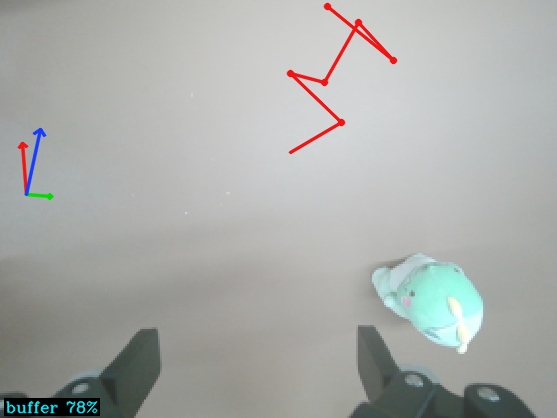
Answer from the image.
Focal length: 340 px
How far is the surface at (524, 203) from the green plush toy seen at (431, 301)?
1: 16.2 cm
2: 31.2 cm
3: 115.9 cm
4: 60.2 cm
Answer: 2
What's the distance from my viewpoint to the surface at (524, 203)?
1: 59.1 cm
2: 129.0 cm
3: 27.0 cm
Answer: 1
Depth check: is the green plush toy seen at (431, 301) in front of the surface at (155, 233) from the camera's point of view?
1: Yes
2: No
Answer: 1
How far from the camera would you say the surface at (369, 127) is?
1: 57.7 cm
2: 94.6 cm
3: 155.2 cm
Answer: 1
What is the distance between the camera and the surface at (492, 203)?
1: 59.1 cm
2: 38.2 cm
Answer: 1
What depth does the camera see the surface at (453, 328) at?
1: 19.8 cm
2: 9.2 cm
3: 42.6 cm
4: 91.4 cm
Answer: 3
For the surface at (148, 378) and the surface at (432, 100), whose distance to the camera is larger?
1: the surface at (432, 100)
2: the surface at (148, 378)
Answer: 1
